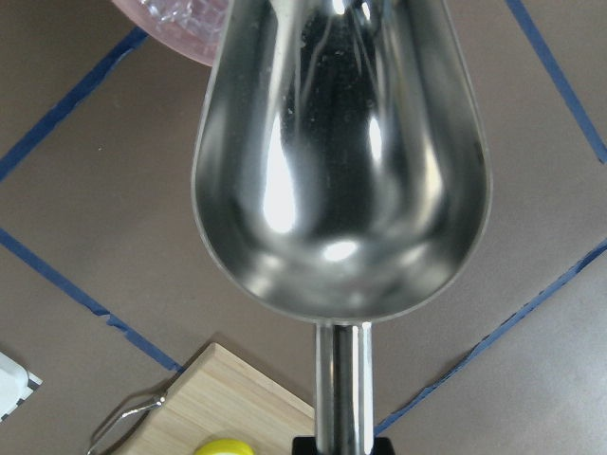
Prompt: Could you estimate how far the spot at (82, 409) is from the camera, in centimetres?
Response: ~37.5 cm

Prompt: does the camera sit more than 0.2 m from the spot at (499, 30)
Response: yes

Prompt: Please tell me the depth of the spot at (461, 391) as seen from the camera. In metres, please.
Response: ~0.439 m

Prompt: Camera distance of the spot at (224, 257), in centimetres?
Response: ~11.7 cm

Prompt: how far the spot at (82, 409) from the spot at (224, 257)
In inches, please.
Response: ~13.5 in

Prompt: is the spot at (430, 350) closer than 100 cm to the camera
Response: yes

